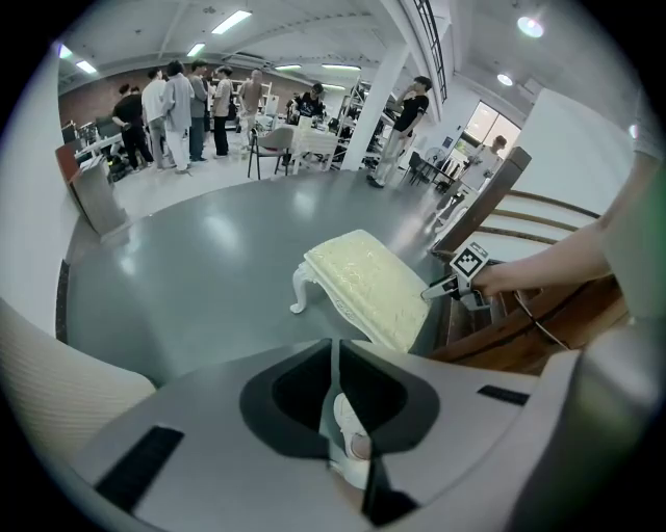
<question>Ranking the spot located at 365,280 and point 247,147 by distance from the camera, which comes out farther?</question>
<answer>point 247,147</answer>
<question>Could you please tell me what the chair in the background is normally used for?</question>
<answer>Sitting on.</answer>
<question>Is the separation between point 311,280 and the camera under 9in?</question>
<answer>no</answer>
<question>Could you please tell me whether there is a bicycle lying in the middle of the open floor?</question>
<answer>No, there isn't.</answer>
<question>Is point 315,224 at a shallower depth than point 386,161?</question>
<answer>yes</answer>
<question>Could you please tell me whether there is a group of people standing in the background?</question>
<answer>Yes, several people are standing together in the background.</answer>
